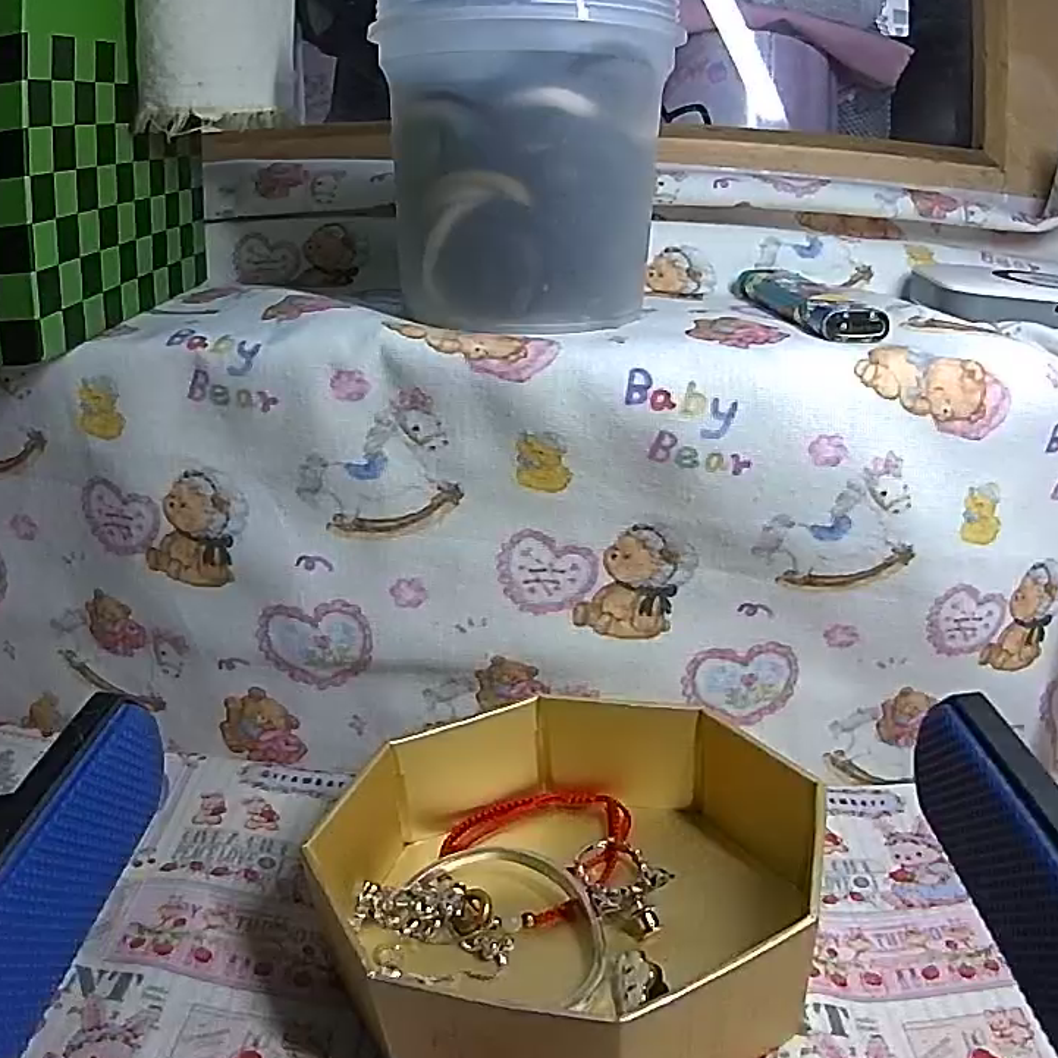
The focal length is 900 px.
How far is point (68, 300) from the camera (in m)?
0.236
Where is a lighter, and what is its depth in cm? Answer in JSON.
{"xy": [791, 300], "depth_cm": 28.4}
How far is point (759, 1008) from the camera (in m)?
0.159
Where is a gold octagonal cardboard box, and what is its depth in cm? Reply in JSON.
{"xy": [727, 816], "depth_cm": 24.4}
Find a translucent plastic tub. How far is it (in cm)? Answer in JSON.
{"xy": [523, 74], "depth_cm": 23.5}
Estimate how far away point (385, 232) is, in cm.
34.1
